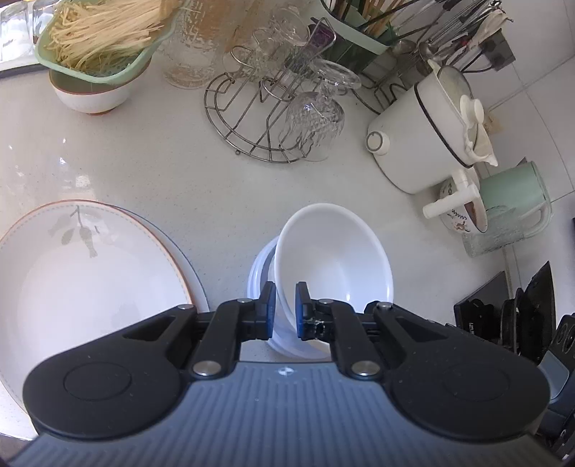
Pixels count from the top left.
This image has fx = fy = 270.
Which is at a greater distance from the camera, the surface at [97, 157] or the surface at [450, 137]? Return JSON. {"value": "surface at [450, 137]"}
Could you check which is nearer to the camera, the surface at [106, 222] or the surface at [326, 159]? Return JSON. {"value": "surface at [106, 222]"}
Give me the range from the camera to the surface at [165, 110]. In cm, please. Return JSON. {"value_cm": 27.6}
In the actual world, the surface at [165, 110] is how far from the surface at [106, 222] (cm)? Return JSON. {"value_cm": 16.8}
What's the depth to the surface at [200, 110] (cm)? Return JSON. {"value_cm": 30.0}
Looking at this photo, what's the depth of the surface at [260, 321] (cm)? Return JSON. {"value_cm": 9.9}
